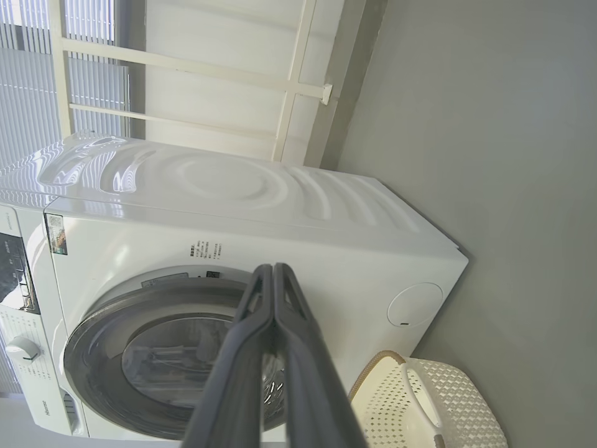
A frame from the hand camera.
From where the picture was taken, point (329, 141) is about 106.9 centimeters away.
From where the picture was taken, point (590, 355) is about 37.5 centimeters away.
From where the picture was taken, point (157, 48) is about 93.1 centimeters away.
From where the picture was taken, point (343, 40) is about 102.3 centimeters away.
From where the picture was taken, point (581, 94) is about 41.1 centimeters away.
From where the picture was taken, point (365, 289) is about 52.2 centimeters away.
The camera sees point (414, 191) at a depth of 73.0 centimeters.
